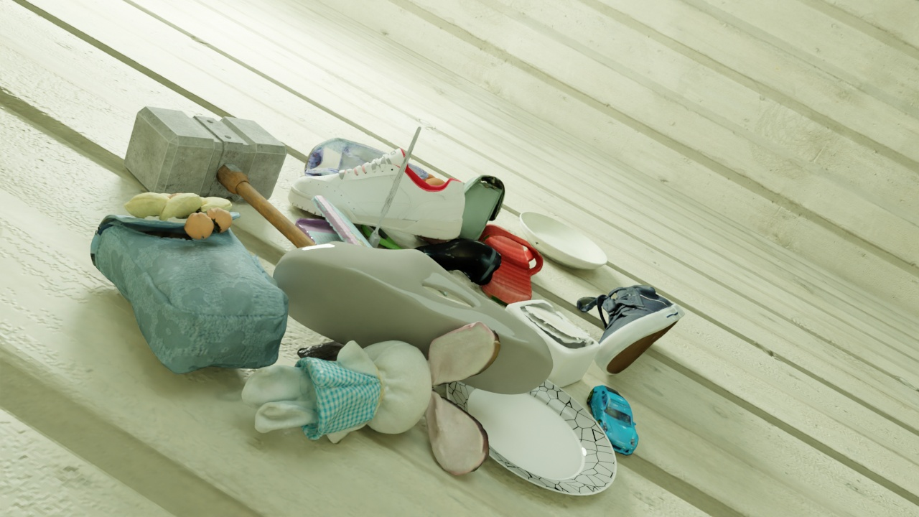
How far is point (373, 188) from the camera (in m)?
0.843
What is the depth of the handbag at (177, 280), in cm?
55.0
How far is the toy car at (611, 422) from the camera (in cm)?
74.4
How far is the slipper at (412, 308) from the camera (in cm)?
61.7
